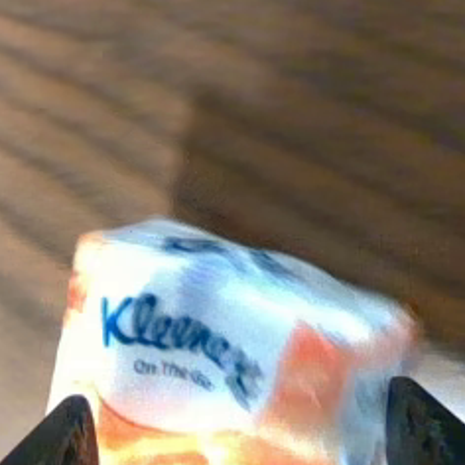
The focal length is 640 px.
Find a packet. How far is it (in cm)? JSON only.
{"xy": [231, 355], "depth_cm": 9.3}
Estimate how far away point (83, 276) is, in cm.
10.1
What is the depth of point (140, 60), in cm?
13.7
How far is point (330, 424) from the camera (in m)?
0.094
